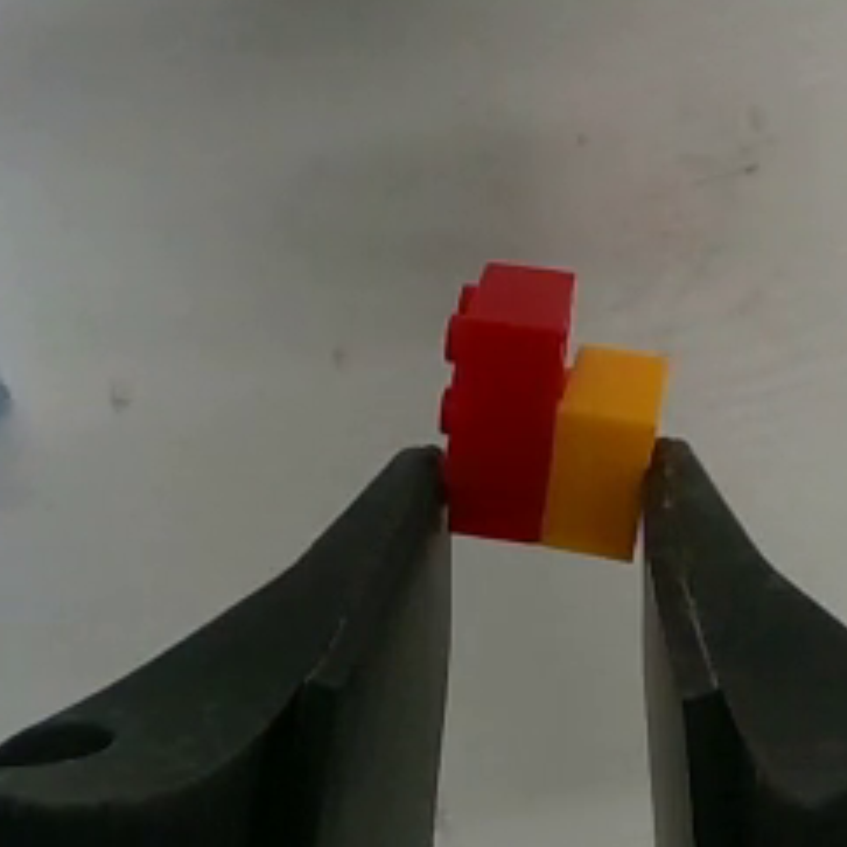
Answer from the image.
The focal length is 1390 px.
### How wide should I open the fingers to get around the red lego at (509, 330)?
About 0.011 m.

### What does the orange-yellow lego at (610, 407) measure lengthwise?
About 0.021 m.

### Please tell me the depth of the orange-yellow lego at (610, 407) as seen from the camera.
About 0.134 m.

